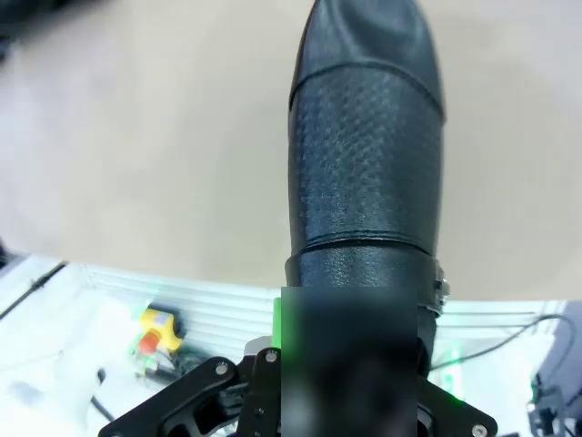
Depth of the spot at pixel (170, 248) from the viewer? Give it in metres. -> Approximately 0.388 metres
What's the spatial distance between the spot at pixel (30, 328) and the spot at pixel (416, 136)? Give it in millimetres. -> Approximately 1073 millimetres
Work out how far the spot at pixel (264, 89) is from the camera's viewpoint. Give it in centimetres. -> Approximately 26.8 centimetres
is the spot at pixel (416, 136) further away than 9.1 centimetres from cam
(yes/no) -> Yes
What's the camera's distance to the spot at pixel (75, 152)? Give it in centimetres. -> Approximately 35.6 centimetres
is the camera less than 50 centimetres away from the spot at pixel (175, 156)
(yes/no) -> Yes
